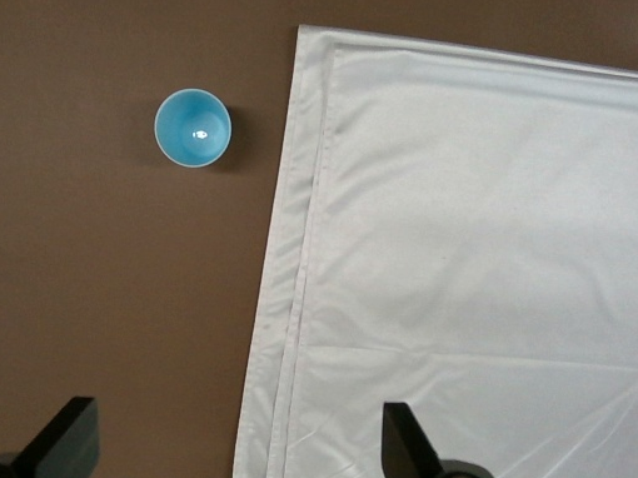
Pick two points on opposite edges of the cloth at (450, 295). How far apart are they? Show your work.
Actual size ~ 50.4 cm
Endpoints: (450, 45), (450, 457)
Size in pixels = 457 - 45 = 412 px
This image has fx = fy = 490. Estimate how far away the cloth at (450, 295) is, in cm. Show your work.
Distance = focal length * actual size / size in pixels = 490 * 50.4 / 412 = 59.9 cm
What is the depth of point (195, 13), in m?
0.55
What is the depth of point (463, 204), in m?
0.57
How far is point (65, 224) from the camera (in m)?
0.58
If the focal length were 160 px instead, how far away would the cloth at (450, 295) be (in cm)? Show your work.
Distance = focal length * actual size / size in pixels = 160 * 50.4 / 412 = 19.6 cm
